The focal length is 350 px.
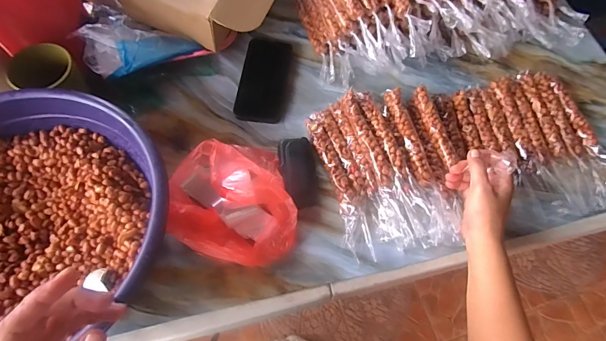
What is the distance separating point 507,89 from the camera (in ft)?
1.88

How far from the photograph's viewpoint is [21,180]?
0.44 m

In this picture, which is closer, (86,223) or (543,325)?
(86,223)

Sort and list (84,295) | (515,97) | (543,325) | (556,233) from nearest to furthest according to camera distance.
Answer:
(84,295), (556,233), (515,97), (543,325)

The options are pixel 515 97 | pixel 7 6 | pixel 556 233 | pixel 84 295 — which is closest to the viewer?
pixel 84 295

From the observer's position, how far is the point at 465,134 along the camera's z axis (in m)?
0.54

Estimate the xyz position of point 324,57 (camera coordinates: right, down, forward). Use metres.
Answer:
(0.037, -0.197, 0.606)

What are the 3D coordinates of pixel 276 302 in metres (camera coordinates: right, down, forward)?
(-0.033, 0.165, 0.430)

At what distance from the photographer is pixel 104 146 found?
18.54 inches

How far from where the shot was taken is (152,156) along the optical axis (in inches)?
16.14

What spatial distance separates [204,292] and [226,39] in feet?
1.32

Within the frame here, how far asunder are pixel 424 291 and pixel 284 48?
1.04m

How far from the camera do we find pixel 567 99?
1.857 feet

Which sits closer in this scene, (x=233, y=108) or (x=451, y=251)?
(x=451, y=251)

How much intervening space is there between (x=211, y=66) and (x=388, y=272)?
1.438 ft

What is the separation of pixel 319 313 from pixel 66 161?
1043 mm

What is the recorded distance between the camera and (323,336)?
1242 mm

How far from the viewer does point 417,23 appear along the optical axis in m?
0.56

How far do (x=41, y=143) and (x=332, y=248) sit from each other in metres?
0.41

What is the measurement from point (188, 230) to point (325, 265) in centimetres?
18.3

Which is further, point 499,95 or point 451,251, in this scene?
point 499,95

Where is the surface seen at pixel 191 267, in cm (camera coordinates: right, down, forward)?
(-14.7, 12.8, 45.7)

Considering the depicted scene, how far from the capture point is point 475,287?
41.1 centimetres
